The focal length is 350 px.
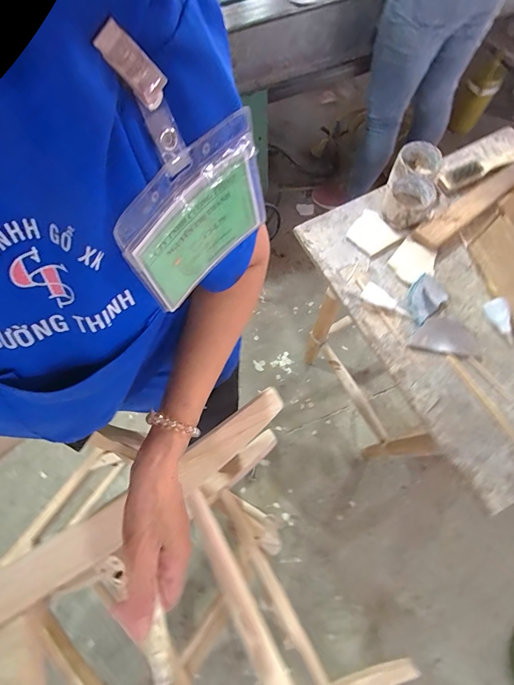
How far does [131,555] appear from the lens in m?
0.261

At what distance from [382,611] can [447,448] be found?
767 mm

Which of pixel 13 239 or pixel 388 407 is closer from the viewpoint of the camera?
pixel 13 239

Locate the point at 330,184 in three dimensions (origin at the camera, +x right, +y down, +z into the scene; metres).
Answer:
(0.301, -0.649, 1.445)

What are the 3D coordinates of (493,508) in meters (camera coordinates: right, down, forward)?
(0.343, 0.241, 0.508)

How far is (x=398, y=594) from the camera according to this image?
1027 mm

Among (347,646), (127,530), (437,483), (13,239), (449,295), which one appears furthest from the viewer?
(437,483)

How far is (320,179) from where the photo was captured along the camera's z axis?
1.471 meters

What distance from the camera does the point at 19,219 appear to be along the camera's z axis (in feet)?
0.493

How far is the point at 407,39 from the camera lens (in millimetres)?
841

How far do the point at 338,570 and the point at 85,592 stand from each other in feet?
2.425

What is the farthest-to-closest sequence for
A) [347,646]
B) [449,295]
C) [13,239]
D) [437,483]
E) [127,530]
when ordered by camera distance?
1. [437,483]
2. [347,646]
3. [449,295]
4. [127,530]
5. [13,239]

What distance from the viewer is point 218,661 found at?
0.968 metres

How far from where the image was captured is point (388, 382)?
1209mm

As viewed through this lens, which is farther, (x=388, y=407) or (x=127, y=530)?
(x=388, y=407)

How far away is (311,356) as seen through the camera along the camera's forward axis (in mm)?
1258

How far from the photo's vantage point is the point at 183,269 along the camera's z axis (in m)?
0.218

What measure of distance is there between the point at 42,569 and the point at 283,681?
0.280m

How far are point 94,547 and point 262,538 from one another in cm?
39.2

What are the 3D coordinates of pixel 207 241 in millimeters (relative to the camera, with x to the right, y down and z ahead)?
(-32, -64, 223)

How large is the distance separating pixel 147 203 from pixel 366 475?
45.08 inches

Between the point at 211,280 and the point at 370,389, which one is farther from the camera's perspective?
the point at 370,389

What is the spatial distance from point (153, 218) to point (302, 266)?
4.009ft
